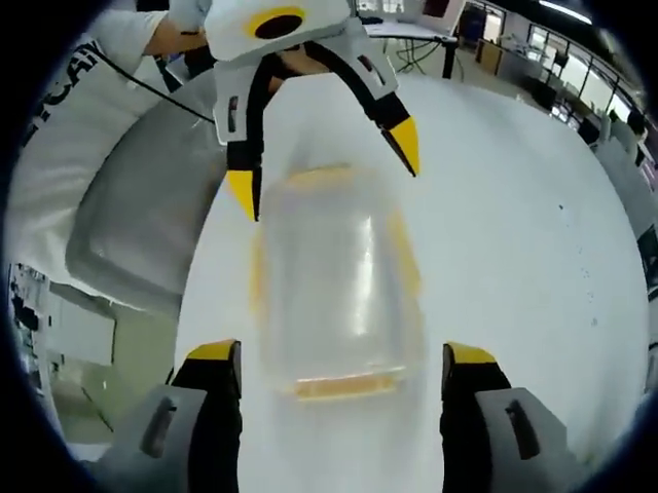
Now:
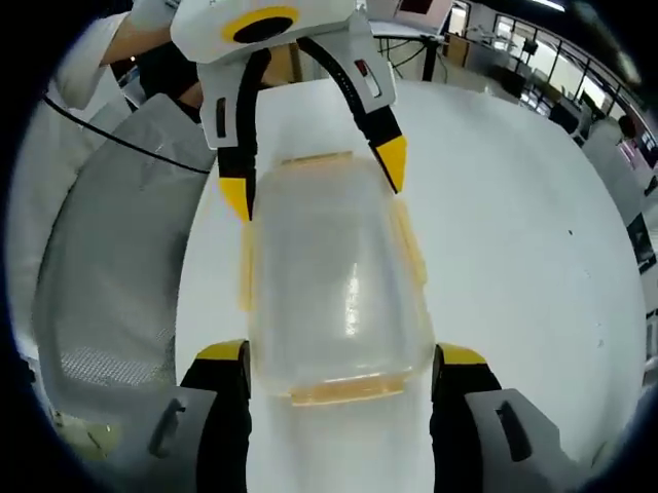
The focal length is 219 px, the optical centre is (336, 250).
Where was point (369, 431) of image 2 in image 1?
[343, 323]
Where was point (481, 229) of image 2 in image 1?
[463, 181]
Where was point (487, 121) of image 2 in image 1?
[491, 112]
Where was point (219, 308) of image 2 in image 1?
[241, 216]
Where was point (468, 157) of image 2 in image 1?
[462, 133]
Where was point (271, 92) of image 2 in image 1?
[304, 78]
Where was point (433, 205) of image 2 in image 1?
[421, 160]
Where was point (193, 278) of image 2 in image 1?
[225, 198]
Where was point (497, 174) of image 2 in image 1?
[487, 147]
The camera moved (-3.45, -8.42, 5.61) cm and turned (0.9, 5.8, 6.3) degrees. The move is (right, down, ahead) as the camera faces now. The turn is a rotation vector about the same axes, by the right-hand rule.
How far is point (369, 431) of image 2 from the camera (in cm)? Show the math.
Same point in image 1: (343, 323)
Lens distortion: too large to triangulate
Estimated depth ≈ 13.7 cm
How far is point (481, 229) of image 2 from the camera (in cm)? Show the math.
Same point in image 1: (463, 181)
Lens distortion: too large to triangulate
Estimated depth ≈ 21.5 cm
